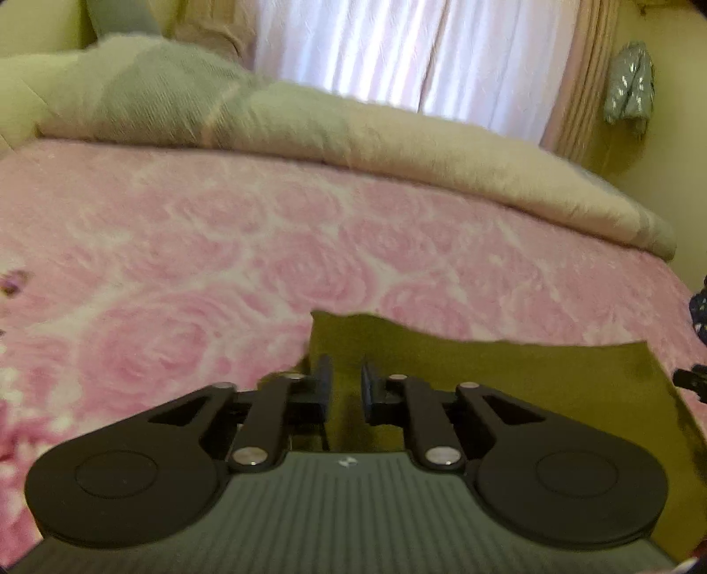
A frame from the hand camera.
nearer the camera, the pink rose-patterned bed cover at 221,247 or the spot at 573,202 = the pink rose-patterned bed cover at 221,247
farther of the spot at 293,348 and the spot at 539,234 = the spot at 539,234
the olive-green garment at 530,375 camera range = 0.203 meters
